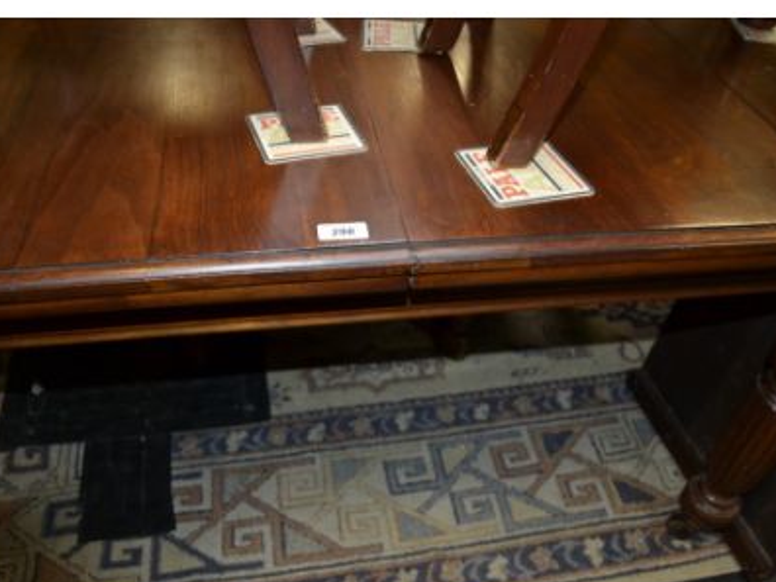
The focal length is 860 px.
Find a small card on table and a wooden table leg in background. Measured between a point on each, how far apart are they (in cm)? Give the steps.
Small card on table: at (526, 179), depth ≈ 75.8 cm
Wooden table leg in background: at (287, 77), depth ≈ 74.6 cm
Difference across the image ≈ 22.6 cm
Depth difference = 75.8 − 74.6 = 1.2 cm
Distance = √(difference across the image² + depth difference²) = √(22.6² + 1.2²) = 22.6 cm
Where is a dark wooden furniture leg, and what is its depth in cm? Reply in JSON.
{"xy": [545, 91], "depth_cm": 73.5}
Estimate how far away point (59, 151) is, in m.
0.758
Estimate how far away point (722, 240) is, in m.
0.724
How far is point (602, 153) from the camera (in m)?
0.799
